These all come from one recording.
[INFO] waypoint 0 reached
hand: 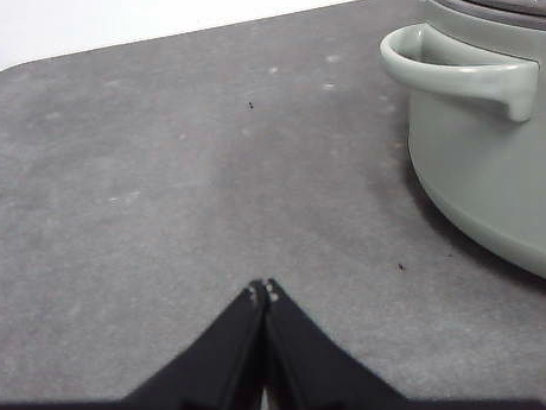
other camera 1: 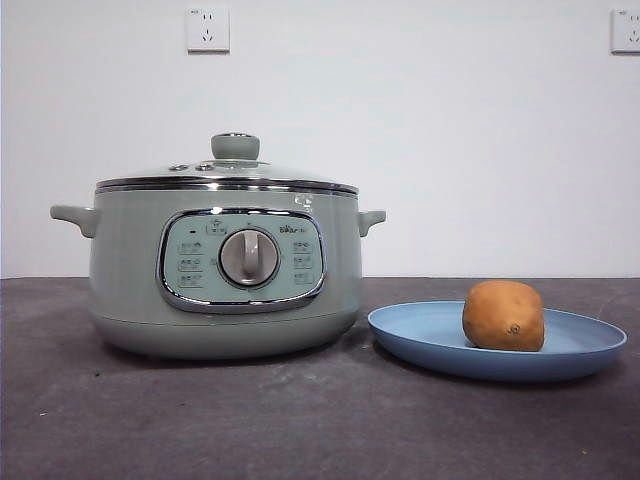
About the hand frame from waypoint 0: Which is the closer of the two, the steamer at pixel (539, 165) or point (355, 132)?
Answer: steamer at pixel (539, 165)
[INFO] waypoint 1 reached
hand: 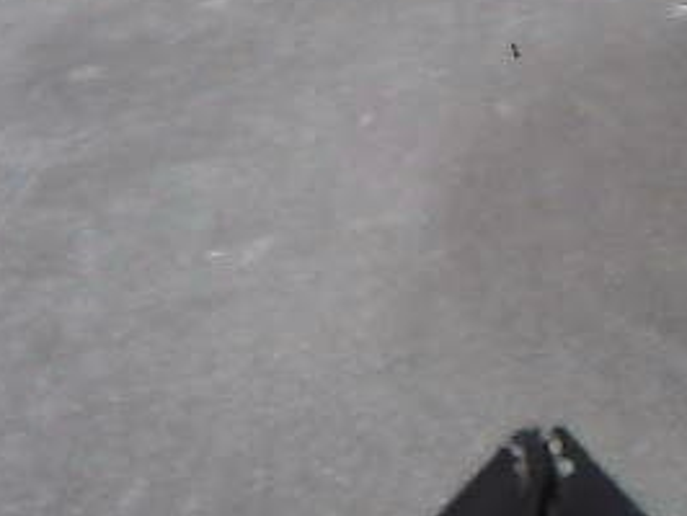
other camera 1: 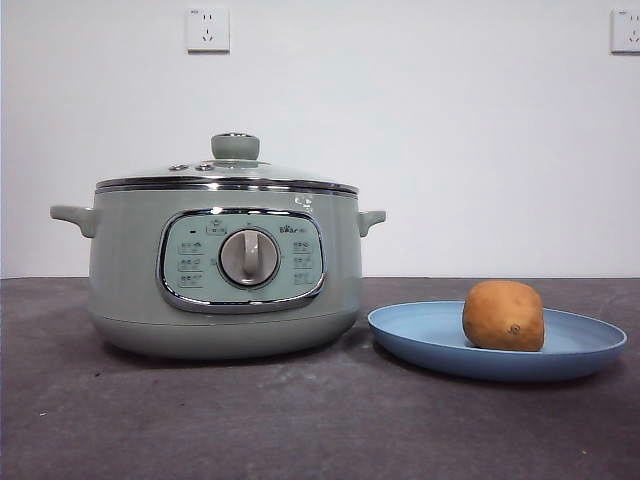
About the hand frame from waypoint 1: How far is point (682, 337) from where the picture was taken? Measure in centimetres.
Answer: 32.4
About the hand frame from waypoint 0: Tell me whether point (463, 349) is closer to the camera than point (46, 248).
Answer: Yes.
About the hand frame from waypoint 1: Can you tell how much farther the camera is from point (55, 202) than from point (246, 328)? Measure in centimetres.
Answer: 11.0
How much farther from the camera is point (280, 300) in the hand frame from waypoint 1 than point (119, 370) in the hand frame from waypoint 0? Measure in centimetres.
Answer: 11.7
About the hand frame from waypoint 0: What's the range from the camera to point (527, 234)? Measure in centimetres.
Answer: 24.9
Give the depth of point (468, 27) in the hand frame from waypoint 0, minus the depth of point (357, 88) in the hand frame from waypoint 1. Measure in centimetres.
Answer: -28.8
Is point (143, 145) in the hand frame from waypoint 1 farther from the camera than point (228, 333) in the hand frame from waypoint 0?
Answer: Yes.
